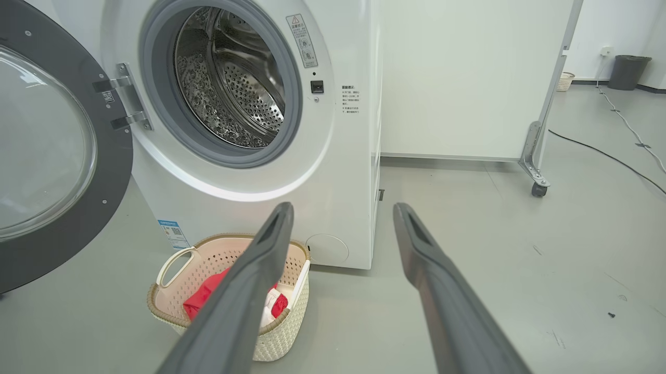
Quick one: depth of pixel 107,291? Approximately 65.3cm.
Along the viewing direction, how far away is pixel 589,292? The camera is 55.9cm from pixel 589,292.
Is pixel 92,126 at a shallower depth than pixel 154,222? Yes.
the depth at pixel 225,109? Approximately 82.0cm.
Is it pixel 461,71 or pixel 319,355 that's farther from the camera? pixel 461,71
